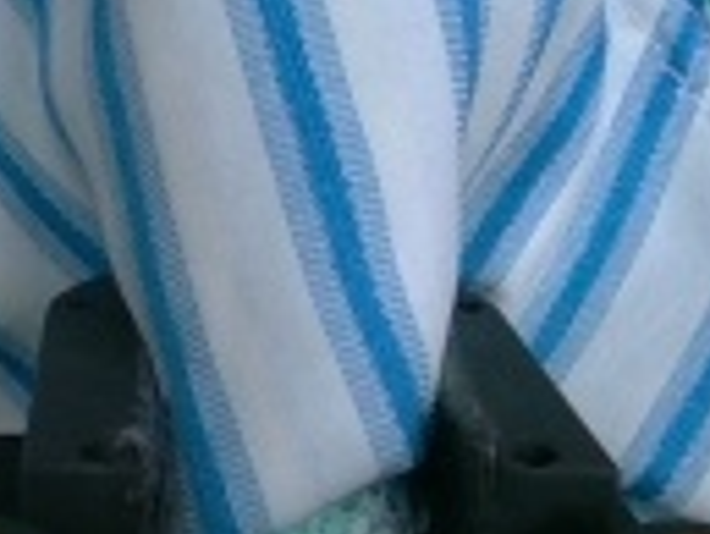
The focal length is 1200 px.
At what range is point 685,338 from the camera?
10.4 cm

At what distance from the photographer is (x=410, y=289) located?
8.5 cm

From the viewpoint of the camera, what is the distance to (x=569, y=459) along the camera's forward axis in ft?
0.256

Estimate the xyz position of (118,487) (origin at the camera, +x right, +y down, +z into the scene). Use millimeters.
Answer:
(-15, 14, 73)

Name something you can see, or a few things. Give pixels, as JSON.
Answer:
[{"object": "striped cloth", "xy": [288, 156]}]

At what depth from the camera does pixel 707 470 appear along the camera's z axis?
4.10 inches

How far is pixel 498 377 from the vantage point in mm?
88

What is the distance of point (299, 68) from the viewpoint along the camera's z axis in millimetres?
84

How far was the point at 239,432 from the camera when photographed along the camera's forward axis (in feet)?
0.275

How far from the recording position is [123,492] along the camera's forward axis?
7.4 centimetres
